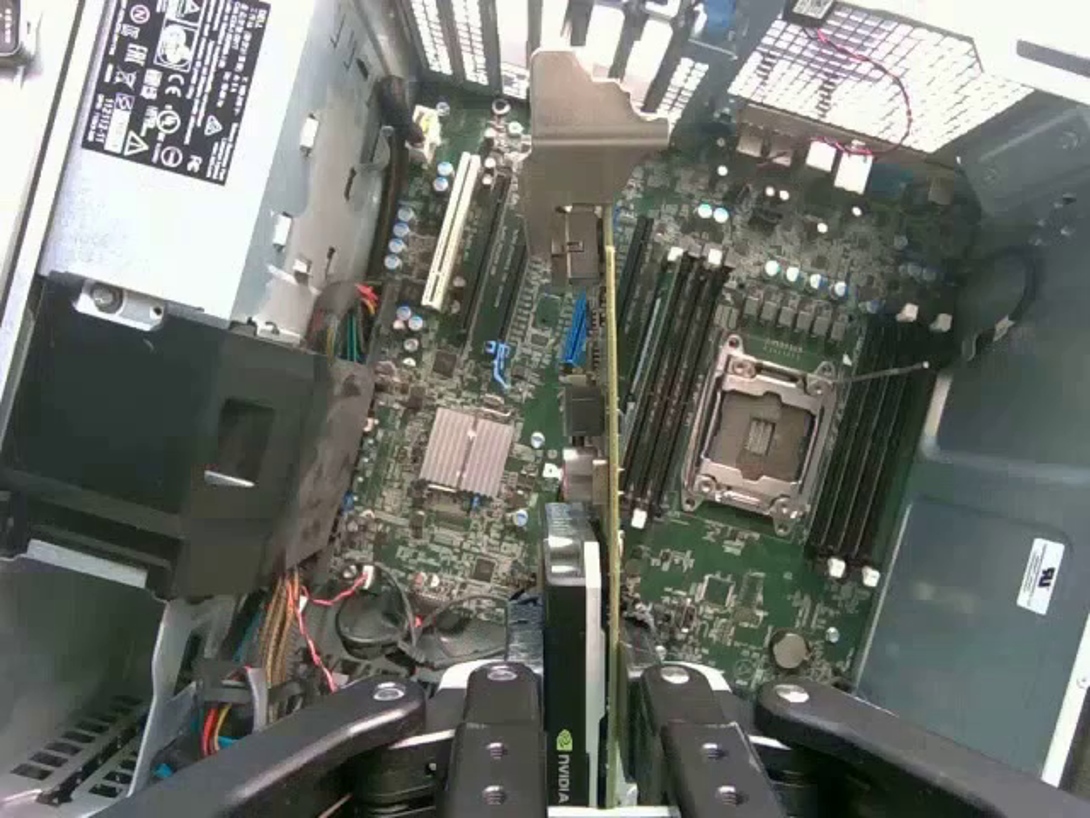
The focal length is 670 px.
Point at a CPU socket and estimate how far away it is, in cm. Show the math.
Position in the image: (767, 413)
Edge pixels: (741, 507), (778, 367)
Apparent size = √((778 − 741)² + (507 − 367)²) = 145 px
Real size ≈ 8.3 cm
Distance = focal length × real size ÷ apparent size = 670 × 8.3 ÷ 145 = 38.4 cm
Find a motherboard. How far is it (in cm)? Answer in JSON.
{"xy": [777, 285], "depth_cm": 38.0}
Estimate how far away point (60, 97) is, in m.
0.225
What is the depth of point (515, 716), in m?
0.092
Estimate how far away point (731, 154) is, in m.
0.376
